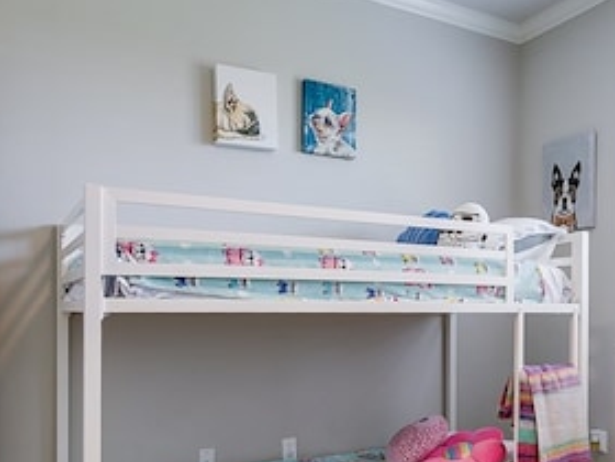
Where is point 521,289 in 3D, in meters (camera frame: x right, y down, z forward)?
(0.92, 0.24, 2.74)

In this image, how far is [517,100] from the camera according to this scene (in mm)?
4018

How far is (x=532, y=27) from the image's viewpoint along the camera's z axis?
3.91 metres

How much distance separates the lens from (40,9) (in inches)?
120

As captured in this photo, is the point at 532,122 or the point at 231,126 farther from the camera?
the point at 532,122

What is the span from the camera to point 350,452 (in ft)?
10.9

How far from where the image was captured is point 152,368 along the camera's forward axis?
3.03 meters

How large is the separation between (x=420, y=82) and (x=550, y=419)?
79.3 inches

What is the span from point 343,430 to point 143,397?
98cm

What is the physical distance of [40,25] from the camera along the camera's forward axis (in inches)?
119

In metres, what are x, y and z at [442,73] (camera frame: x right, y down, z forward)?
(0.78, -0.87, 3.82)

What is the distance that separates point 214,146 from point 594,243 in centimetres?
195

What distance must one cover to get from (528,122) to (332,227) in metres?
1.42

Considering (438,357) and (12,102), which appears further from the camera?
(438,357)

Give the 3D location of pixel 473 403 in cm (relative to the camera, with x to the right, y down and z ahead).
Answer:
(95, 99, 366)

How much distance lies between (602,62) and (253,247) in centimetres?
224

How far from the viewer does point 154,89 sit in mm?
3182

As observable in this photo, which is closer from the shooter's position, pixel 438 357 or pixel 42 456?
pixel 42 456

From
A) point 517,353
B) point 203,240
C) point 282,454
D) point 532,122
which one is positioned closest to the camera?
point 203,240

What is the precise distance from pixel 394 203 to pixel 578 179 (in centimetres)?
100

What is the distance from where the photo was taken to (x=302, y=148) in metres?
3.40

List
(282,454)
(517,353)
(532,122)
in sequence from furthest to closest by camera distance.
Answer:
(532,122)
(282,454)
(517,353)

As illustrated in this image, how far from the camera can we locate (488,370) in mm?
3724
